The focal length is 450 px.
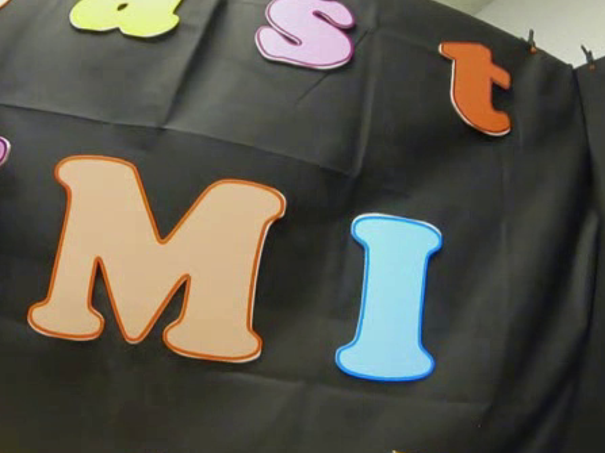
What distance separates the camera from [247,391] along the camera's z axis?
1.871ft

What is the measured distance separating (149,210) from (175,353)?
0.232 metres

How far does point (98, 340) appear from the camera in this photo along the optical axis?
21.13 inches

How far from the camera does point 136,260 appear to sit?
56.2 cm

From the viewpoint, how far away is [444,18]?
85.9cm

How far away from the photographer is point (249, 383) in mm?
574

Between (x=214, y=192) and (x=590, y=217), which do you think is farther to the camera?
(x=590, y=217)

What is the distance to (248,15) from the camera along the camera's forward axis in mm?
709

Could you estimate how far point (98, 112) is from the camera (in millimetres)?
599

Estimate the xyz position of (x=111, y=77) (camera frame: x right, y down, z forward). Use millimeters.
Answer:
(-301, -283, 618)

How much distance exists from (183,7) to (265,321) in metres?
0.636

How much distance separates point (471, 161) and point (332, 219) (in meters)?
0.316

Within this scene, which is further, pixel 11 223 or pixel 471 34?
pixel 471 34

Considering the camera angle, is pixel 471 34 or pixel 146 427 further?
pixel 471 34

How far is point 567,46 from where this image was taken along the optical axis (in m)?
1.305

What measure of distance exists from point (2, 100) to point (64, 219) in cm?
27.5

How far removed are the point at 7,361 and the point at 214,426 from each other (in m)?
0.337

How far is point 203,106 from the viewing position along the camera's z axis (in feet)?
2.089

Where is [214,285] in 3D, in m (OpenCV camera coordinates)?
(-0.122, 0.092, 0.585)

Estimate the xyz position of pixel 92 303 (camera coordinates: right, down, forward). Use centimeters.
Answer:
(-29.2, 11.6, 54.3)

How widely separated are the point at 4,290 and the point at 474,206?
781mm
